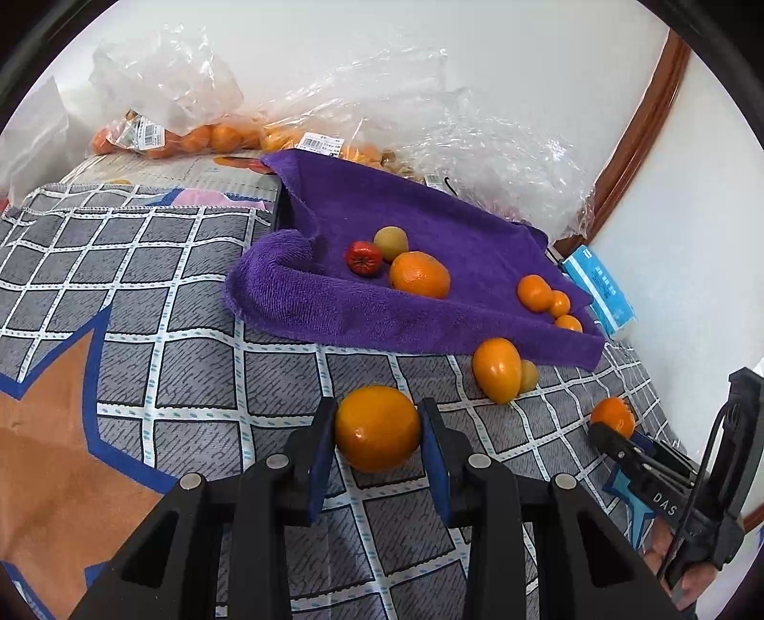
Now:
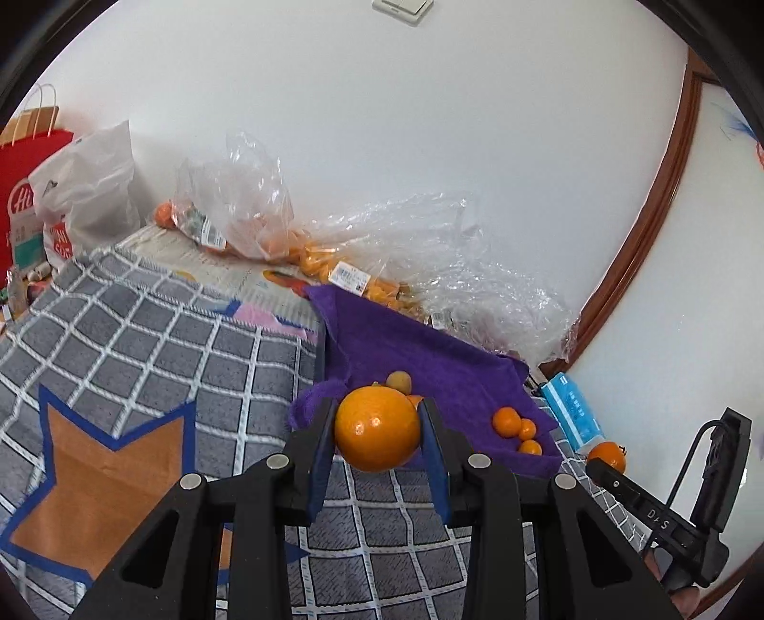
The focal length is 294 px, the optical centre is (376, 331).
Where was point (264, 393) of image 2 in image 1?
[197, 274]
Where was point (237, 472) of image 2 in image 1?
[150, 391]
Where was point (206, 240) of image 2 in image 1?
[143, 143]
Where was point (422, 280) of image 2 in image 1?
[408, 143]
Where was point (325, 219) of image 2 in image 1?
[283, 96]
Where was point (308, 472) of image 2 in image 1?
on the gripper
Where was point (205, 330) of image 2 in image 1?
[134, 226]
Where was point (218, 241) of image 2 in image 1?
[157, 139]
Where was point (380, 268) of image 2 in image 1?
[354, 130]
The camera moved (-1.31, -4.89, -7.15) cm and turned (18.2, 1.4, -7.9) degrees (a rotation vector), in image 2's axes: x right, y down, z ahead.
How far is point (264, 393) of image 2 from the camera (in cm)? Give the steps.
In image 1: (197, 274)
Lens distortion: too large to triangulate
Estimated depth ≈ 21.4 cm
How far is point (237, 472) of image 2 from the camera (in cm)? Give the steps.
In image 1: (150, 391)
Lens distortion: too large to triangulate
Estimated depth ≈ 15.2 cm
